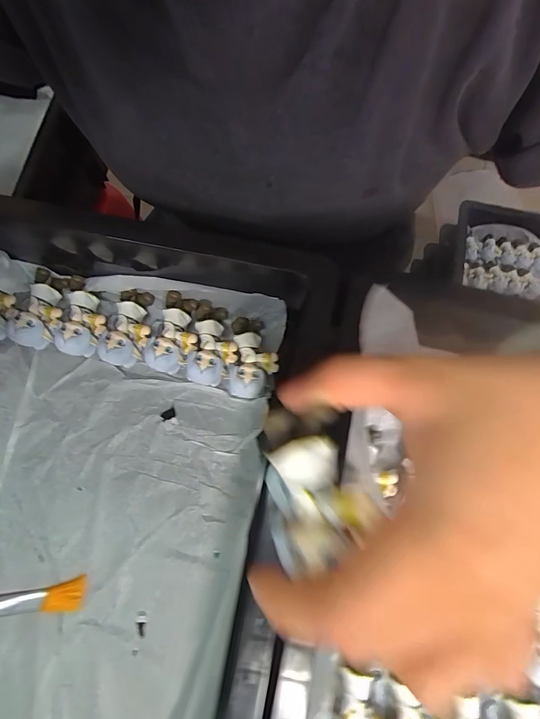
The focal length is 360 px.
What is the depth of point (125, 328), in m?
0.278
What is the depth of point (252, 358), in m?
0.274
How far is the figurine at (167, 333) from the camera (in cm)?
28.8
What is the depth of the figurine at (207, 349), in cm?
28.8
